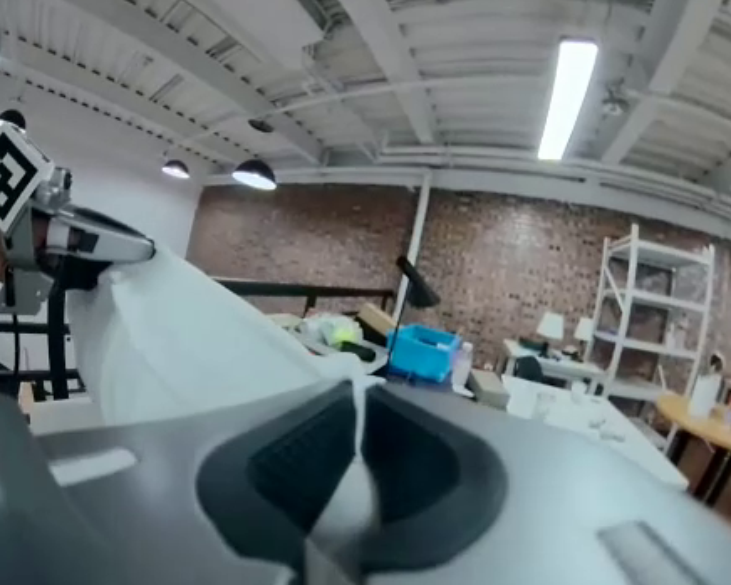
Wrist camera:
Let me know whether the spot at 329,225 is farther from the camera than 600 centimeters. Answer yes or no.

no

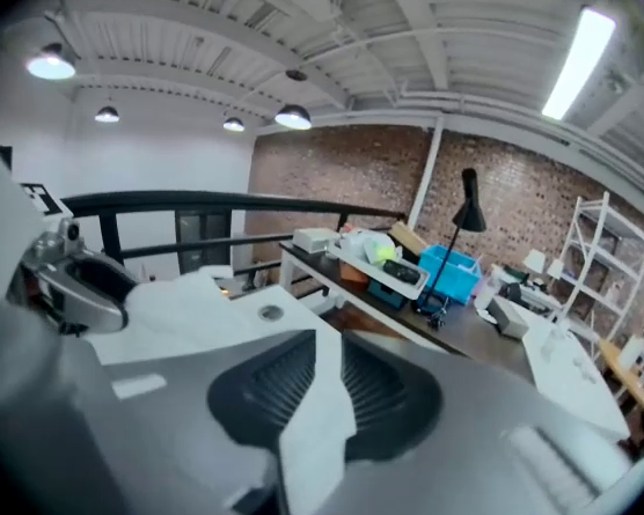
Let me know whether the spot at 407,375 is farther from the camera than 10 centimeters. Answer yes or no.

no

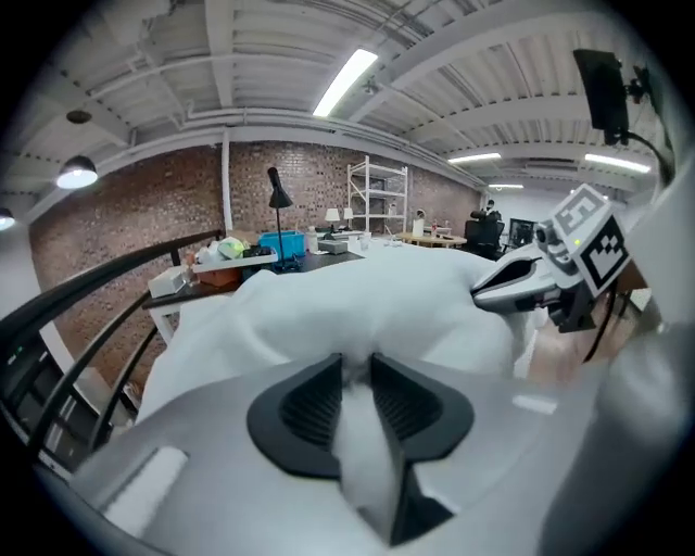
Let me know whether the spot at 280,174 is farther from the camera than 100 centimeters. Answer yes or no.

yes

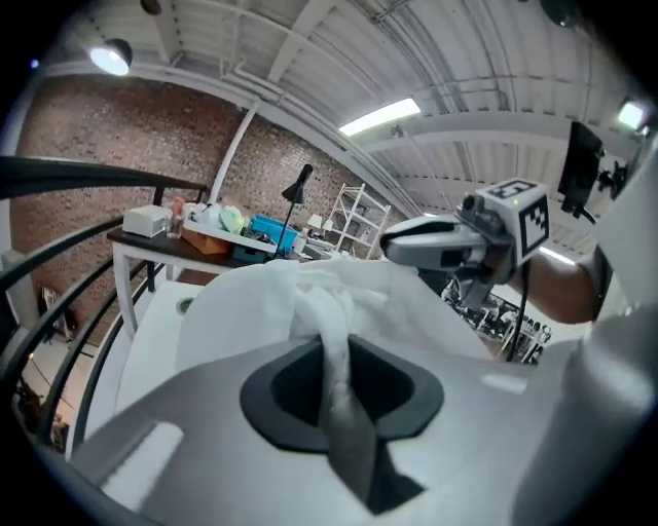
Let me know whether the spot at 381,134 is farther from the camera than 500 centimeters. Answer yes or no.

no

